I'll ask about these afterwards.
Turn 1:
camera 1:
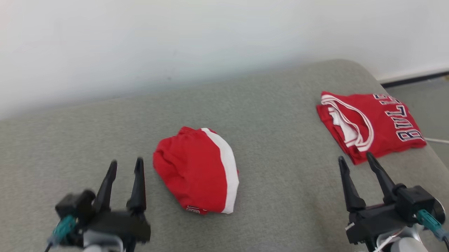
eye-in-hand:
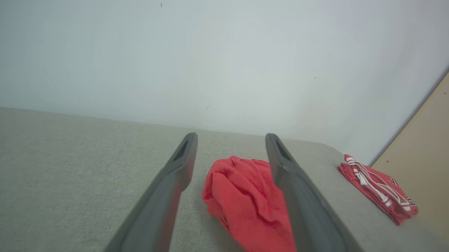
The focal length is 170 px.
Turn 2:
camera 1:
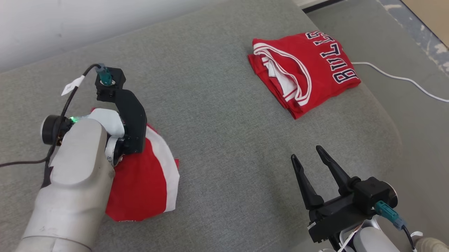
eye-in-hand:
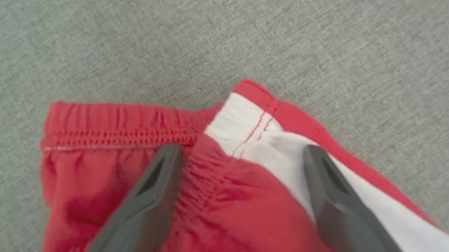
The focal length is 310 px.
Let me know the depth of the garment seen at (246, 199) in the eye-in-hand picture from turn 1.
In camera coordinates, the garment seen at (246, 199) in the eye-in-hand picture from turn 1 has a depth of 183mm.

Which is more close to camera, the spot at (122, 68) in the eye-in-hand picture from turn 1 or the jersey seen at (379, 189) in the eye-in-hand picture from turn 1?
Depth-wise, of the spot at (122, 68) in the eye-in-hand picture from turn 1 and the jersey seen at (379, 189) in the eye-in-hand picture from turn 1, the nearer is the jersey seen at (379, 189) in the eye-in-hand picture from turn 1.

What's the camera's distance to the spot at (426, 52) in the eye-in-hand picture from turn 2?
From the look of it, the spot at (426, 52) in the eye-in-hand picture from turn 2 is 124mm from the camera.

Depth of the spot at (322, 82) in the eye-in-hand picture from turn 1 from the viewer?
Relative to the camera, the spot at (322, 82) in the eye-in-hand picture from turn 1 sits at a depth of 686mm.

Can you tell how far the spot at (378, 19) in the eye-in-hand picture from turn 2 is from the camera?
Measured from the camera, the spot at (378, 19) in the eye-in-hand picture from turn 2 is 127mm away.

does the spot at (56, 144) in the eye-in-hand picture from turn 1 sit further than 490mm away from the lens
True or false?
false

